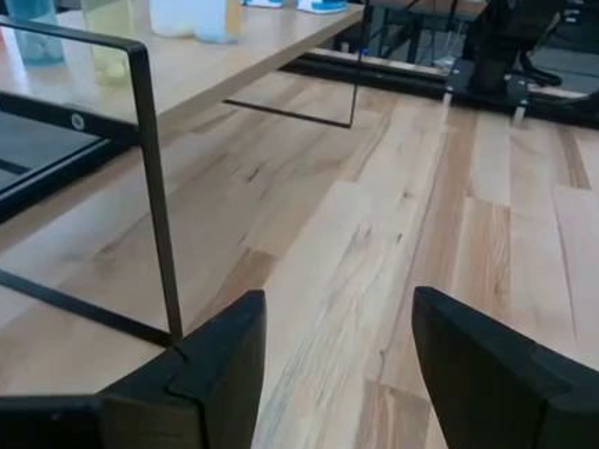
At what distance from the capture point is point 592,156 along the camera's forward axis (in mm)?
571

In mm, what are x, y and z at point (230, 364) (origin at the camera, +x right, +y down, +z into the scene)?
(-11, 22, 71)

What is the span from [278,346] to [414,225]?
18.9cm

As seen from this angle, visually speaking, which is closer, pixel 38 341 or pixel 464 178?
pixel 38 341

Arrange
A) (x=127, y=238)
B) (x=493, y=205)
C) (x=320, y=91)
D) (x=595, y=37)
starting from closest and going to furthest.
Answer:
1. (x=127, y=238)
2. (x=493, y=205)
3. (x=320, y=91)
4. (x=595, y=37)

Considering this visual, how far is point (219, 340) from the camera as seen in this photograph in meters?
0.076

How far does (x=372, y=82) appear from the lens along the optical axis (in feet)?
2.435

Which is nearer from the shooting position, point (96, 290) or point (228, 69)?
point (228, 69)

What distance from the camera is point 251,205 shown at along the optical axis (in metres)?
0.423

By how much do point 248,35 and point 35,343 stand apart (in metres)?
0.265

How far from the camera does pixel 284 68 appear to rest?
777 mm

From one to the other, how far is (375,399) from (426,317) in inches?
7.23

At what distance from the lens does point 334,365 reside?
277 mm

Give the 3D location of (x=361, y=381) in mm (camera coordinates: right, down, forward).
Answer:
(37, 95, 268)

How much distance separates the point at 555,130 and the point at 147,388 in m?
0.716

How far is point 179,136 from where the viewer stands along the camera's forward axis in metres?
0.538

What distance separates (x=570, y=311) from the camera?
33.2cm

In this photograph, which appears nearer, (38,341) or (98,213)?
(38,341)

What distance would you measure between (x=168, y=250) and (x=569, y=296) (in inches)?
11.93

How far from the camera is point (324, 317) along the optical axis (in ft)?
1.017

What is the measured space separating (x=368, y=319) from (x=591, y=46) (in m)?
3.422

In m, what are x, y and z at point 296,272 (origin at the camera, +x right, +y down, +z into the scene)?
(-0.002, 0.038, 0.347)

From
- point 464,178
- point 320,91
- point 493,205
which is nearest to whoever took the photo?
point 493,205
